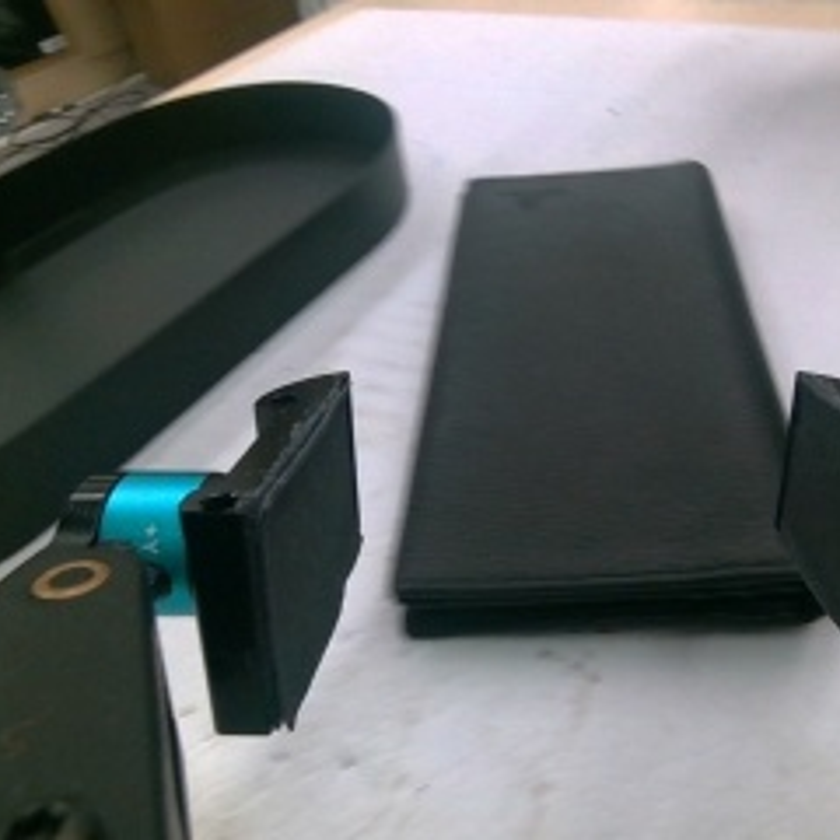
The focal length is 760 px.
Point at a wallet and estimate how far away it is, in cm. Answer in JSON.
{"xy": [596, 376], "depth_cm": 20.4}
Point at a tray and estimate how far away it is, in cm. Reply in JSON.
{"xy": [288, 264], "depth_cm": 25.4}
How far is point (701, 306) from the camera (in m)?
0.223
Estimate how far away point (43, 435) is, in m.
0.194
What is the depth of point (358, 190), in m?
0.275
